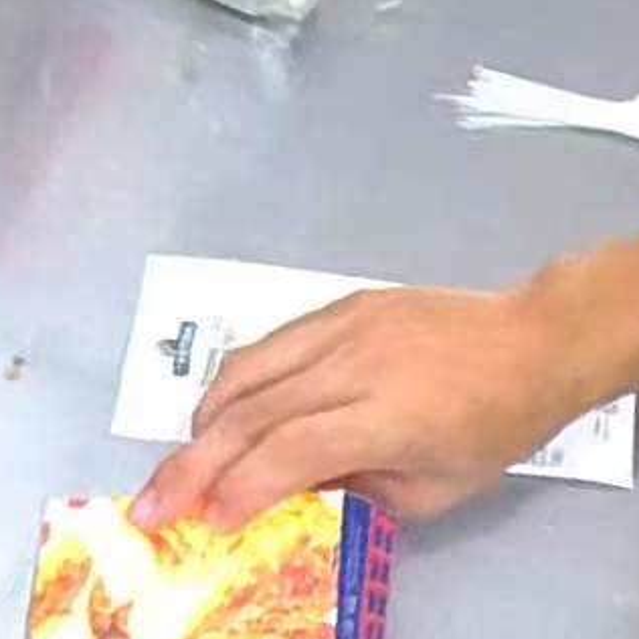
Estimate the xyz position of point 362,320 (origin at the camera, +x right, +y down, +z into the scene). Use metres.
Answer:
(0.015, 0.000, 0.421)

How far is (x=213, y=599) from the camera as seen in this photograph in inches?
15.44

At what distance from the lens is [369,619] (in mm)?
413

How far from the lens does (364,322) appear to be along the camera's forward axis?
420 millimetres

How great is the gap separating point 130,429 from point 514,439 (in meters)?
0.163

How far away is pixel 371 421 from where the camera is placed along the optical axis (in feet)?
1.291

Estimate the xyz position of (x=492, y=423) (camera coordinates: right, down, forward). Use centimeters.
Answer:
(5.9, 3.5, 41.3)

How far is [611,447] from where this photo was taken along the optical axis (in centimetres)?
47.9

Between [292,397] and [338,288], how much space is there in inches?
4.69

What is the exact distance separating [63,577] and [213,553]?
5.5cm

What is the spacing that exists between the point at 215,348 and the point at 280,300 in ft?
0.109

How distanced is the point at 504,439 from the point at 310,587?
0.277 ft

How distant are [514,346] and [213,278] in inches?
5.82

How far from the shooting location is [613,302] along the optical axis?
431 mm

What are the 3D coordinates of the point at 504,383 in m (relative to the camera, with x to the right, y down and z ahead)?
(0.064, 0.022, 0.417)

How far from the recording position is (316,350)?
0.416 meters

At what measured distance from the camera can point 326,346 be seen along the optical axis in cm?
41.5

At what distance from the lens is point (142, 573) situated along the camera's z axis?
40.3 cm
